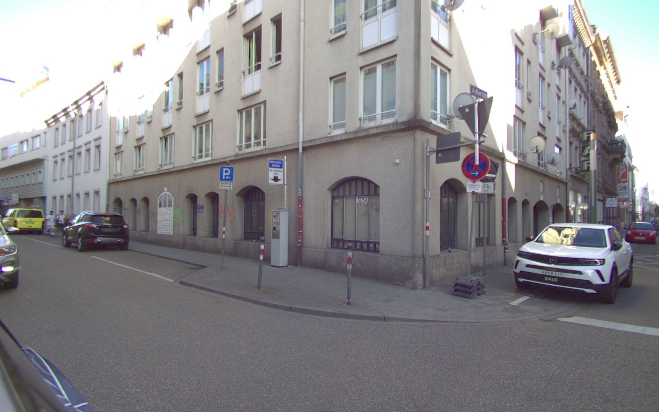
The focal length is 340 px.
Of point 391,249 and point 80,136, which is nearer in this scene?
point 391,249

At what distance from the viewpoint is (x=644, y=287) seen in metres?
8.39

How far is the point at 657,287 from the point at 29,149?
47942 millimetres

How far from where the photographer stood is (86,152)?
2542 cm

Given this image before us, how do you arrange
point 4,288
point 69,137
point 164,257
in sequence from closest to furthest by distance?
point 4,288
point 164,257
point 69,137

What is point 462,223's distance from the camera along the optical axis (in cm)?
963

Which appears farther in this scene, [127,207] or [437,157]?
[127,207]

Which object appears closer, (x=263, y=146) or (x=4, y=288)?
(x=4, y=288)

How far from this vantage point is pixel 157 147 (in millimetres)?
17109

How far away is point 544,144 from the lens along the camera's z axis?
12673mm

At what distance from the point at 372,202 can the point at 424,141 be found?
1.92 meters

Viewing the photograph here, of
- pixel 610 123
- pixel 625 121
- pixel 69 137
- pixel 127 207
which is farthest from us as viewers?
pixel 625 121

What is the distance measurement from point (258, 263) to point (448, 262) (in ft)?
18.4

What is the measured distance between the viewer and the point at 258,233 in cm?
1198

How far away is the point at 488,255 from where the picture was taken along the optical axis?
9440 mm

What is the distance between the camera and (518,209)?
12704 mm

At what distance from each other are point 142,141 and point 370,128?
1489 cm

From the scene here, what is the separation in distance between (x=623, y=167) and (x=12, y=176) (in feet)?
221

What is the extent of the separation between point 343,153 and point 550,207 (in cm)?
1256

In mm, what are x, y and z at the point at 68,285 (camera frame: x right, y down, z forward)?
(-5481, 1684, 7332)

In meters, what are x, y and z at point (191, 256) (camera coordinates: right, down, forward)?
(-5.13, 1.92, 13.17)

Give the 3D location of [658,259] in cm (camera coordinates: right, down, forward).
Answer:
(1479, 232, 1514)

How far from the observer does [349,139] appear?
883 centimetres
